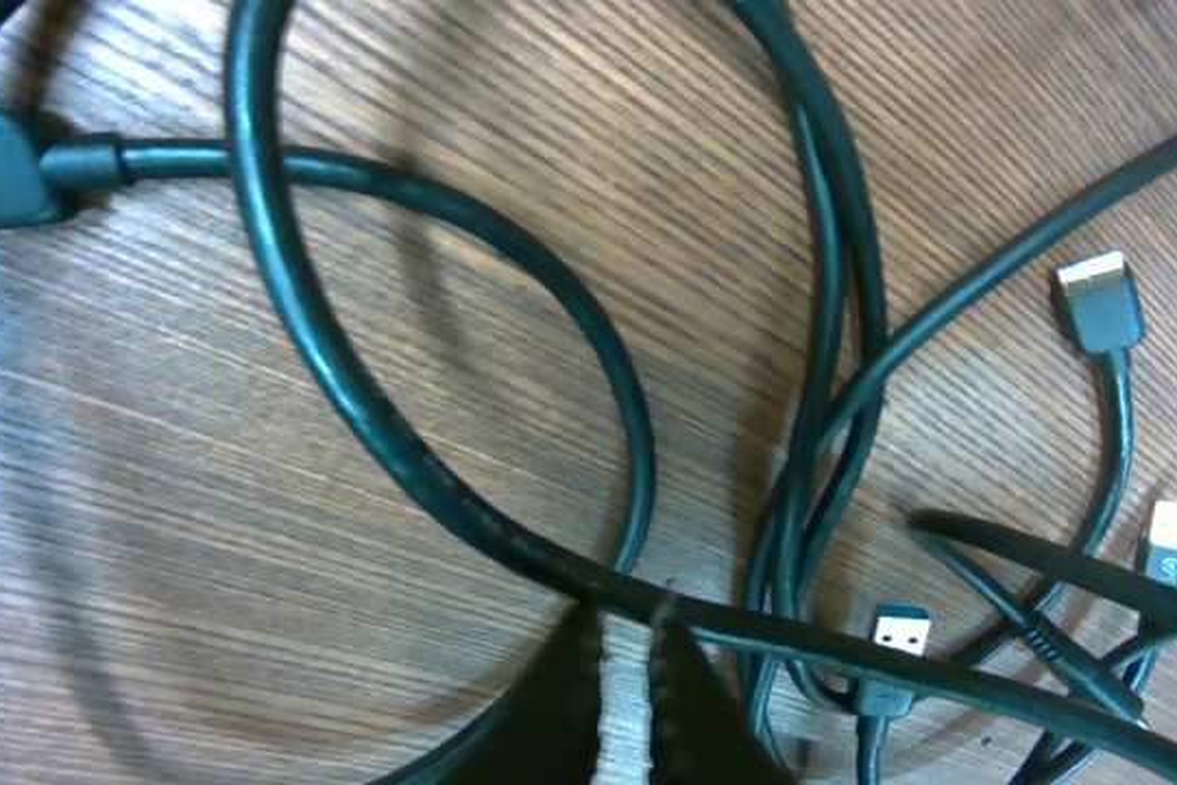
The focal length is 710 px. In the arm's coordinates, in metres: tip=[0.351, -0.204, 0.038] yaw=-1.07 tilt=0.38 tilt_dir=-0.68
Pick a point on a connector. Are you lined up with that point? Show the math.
Connector: at (1095, 282)
Spot straight below the gripper: (542, 490)
Error right in the image: about 0.124 m
Error up in the image: about 0.038 m
Image right, in the arm's axes = (cos(yaw), sin(yaw)) = (cos(-1.07), sin(-1.07)) = (0.480, -0.877)
Image up, in the arm's axes = (-sin(yaw), cos(yaw)) = (0.877, 0.480)
Move = error right * image right + error up * image up = 0.124 * (0.480, -0.877) + 0.038 * (0.877, 0.480) = (0.093, -0.091) m
Goal = tip + move = (0.351, -0.204) + (0.093, -0.091) = (0.444, -0.295) m
Length of the move = sqrt(0.093^2 + (-0.091)^2) = 0.130 m
Lined up (within 0.02 m)? 0.130 >= 0.02, so no
